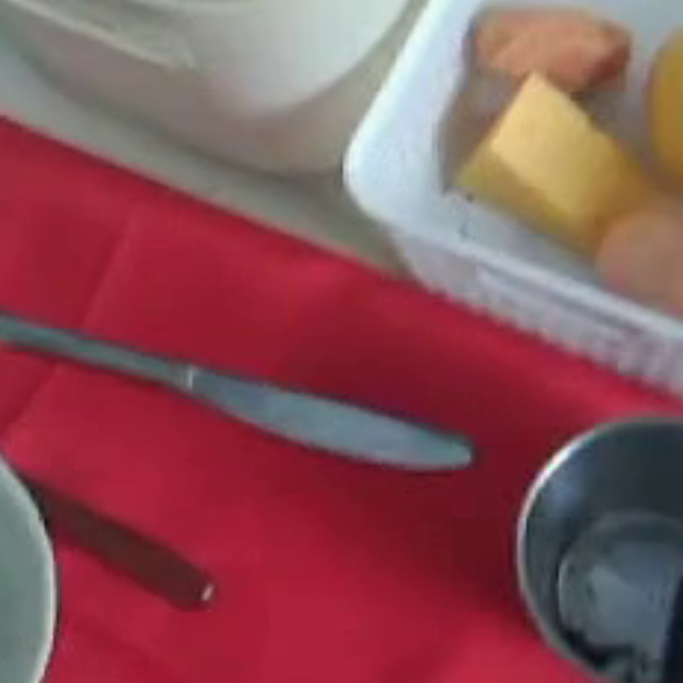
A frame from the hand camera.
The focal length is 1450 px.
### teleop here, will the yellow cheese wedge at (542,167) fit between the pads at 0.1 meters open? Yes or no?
yes

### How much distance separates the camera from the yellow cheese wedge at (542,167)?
476 millimeters

